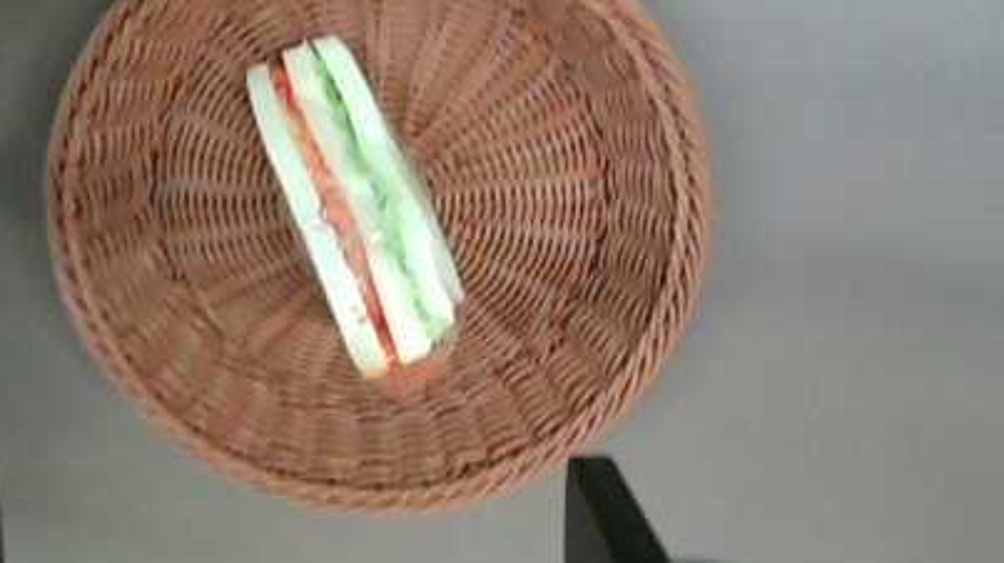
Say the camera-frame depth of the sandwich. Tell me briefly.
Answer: I'd estimate 380 millimetres.
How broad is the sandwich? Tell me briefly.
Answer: That'd be about 54 millimetres.
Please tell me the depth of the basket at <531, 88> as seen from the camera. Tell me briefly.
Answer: Approximately 451 millimetres.
